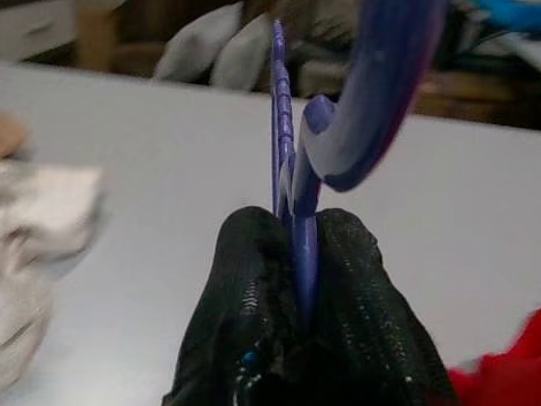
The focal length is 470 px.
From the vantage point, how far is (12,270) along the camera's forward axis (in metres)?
0.293

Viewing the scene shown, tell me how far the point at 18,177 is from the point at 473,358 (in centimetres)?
34.0

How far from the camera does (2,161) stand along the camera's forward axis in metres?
0.417

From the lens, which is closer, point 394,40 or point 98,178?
point 394,40

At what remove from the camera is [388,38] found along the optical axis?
0.193 feet

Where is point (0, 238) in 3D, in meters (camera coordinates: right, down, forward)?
(-0.178, 0.024, 0.301)

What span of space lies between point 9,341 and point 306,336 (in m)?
0.260

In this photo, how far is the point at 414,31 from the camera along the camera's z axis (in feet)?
0.192

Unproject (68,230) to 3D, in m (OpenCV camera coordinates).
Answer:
(-0.144, 0.020, 0.326)

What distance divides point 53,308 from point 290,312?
0.274 meters

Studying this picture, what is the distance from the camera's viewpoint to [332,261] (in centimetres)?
7.4

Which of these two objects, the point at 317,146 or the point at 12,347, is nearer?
the point at 317,146

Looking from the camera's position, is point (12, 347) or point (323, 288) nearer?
point (323, 288)

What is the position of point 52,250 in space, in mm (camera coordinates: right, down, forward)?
(-152, 33, 319)

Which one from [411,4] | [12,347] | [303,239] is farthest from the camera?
[12,347]

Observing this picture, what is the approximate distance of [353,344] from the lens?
0.203 ft

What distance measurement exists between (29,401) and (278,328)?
23.5 cm

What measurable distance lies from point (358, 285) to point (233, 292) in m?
0.018

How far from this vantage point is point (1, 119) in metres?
0.434

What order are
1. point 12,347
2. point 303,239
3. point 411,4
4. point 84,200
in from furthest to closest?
point 84,200 → point 12,347 → point 303,239 → point 411,4

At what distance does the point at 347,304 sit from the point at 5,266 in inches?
11.38

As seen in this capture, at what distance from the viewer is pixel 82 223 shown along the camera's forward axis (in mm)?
339

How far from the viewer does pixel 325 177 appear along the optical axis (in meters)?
0.061
